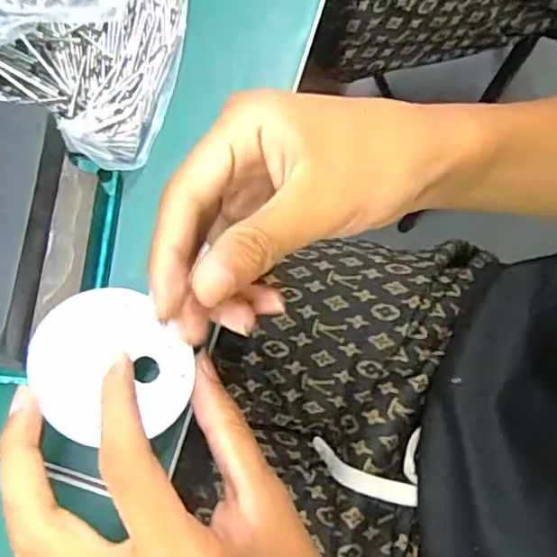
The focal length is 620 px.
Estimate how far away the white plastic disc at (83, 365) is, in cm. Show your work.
Edge pixels: (26, 367), (195, 367)
Actual span ≈ 6.6 cm
Span in pixels = 195 - 26 = 169 px
Depth = focal length · actual span / span in pixels = 620 · 6.6 / 169 = 24.2 cm
